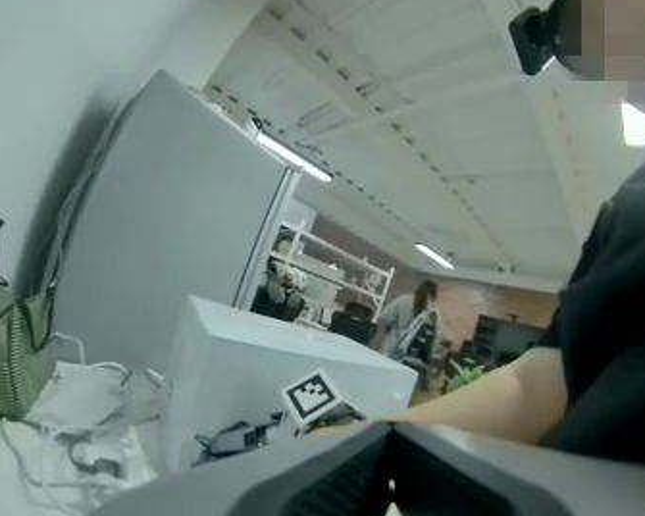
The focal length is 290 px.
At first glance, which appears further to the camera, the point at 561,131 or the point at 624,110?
the point at 561,131

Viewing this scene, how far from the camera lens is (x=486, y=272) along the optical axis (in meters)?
3.98

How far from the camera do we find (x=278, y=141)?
3.08m

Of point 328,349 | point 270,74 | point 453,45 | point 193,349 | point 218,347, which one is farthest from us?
point 270,74

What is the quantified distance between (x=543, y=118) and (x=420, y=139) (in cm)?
130.8

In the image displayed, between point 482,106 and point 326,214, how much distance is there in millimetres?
2756

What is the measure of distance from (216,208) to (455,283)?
4163 millimetres

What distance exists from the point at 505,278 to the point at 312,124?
3.42m

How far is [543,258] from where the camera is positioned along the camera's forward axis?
3.68 m

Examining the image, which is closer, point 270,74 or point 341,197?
point 270,74

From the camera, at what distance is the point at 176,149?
0.74 meters

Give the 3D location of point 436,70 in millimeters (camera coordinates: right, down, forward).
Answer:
(784, -1413, 1859)

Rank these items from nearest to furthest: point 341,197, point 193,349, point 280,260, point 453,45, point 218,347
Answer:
point 218,347 → point 193,349 → point 453,45 → point 280,260 → point 341,197

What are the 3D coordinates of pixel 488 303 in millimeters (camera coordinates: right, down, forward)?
(2441, 656, 3822)

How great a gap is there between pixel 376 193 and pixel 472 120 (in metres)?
2.12

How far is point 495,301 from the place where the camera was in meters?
3.76

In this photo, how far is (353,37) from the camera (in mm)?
1891

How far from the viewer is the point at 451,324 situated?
401.3 centimetres

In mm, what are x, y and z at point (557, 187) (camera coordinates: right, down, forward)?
(2318, -766, 2322)

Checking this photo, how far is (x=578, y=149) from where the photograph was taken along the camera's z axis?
1.76 m

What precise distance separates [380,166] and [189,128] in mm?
2987

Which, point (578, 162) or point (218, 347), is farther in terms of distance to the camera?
point (578, 162)

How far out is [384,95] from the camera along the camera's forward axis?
2370 mm
